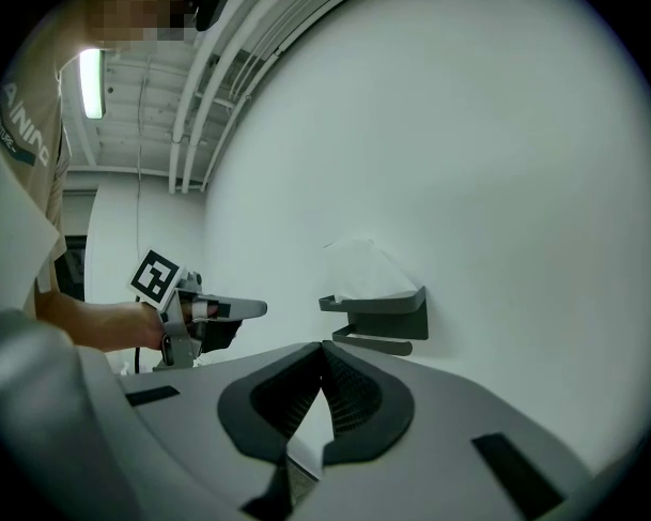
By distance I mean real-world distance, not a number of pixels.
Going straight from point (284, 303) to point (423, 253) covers 434 millimetres.
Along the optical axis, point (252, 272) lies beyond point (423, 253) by 436 millimetres.
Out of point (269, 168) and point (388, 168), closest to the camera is point (388, 168).
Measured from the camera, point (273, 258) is 563 millimetres away.
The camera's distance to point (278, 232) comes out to 537 millimetres.
